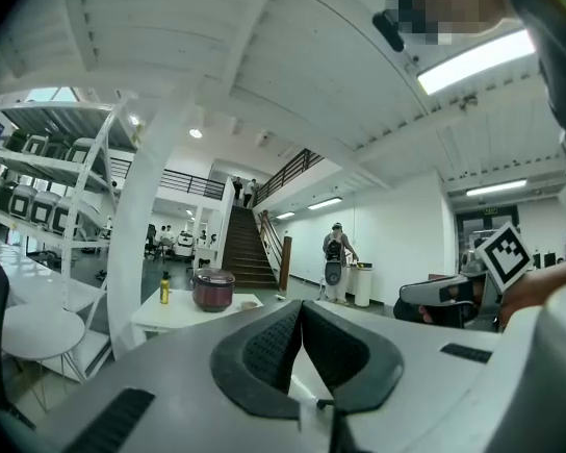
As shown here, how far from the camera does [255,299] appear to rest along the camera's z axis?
123.8 centimetres

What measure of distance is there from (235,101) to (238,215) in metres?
5.44

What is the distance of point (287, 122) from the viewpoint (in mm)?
1733

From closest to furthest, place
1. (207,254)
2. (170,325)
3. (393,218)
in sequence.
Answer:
(170,325)
(393,218)
(207,254)

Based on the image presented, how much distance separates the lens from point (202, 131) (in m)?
6.59

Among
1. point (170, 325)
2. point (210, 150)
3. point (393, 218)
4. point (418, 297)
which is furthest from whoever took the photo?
point (210, 150)

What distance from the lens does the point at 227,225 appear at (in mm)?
3156

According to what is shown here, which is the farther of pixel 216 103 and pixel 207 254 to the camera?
pixel 207 254

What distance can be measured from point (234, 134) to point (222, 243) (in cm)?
649.7

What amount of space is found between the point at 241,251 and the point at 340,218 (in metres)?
2.92

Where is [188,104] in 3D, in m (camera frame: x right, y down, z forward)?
(-0.975, -1.215, 1.234)

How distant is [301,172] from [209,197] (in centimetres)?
469.2

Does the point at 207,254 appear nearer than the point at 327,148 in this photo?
No

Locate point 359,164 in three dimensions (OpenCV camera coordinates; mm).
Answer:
(1201, -1001, 2213)

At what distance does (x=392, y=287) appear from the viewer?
241.9 cm

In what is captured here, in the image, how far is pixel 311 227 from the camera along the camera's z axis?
5060 millimetres

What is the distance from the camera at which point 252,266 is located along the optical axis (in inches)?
157.73

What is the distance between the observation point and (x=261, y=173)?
820.9 centimetres

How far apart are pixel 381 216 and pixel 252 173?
274.32 inches

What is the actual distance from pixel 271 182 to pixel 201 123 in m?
4.51

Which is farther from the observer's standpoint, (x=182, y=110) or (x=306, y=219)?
(x=306, y=219)

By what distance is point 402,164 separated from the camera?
215.9cm

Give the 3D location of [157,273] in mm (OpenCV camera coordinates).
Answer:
(-2918, 1074, 3090)
